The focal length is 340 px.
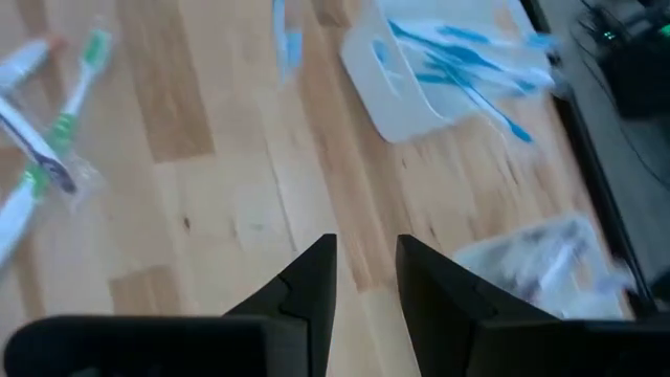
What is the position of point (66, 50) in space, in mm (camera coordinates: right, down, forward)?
(-196, -102, 246)

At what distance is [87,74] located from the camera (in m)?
0.246

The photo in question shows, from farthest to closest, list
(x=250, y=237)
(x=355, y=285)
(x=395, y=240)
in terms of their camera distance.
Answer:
(x=395, y=240) > (x=355, y=285) > (x=250, y=237)

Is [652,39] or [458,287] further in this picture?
[652,39]

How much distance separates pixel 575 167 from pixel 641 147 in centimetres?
277.5

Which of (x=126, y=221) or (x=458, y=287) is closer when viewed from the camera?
(x=458, y=287)

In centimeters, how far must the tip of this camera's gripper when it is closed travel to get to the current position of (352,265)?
20.2

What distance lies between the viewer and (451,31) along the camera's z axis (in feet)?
1.088

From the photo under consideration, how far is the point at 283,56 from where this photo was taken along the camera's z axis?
1.058 ft

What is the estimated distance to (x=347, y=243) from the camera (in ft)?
1.010

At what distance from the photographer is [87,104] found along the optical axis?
0.244m

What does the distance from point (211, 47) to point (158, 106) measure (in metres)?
0.072

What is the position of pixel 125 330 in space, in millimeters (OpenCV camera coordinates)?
(-22, 15, 35)

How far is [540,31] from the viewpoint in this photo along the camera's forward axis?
0.513 metres

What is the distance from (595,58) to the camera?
98.44 inches

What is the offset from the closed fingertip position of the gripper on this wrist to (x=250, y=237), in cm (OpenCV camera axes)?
(-7.8, 1.9, 16.4)

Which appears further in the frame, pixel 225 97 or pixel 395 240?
pixel 395 240

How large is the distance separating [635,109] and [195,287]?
319.1 centimetres

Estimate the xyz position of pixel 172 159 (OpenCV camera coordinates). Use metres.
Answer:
(-0.125, -0.023, 0.260)

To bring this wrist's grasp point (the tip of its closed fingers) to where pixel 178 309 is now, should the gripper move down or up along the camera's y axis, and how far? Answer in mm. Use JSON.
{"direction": "down", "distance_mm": 66}

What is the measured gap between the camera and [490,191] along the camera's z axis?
0.403 m

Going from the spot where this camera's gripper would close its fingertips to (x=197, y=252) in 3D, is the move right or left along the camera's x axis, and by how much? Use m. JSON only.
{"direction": "left", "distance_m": 0.113}

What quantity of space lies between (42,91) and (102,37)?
0.193ft

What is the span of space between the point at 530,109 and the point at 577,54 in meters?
2.555

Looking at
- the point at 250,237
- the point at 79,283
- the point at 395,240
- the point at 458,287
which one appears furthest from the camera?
the point at 395,240

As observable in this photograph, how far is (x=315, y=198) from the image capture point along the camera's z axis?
30.4cm

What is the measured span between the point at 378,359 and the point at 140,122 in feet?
0.903
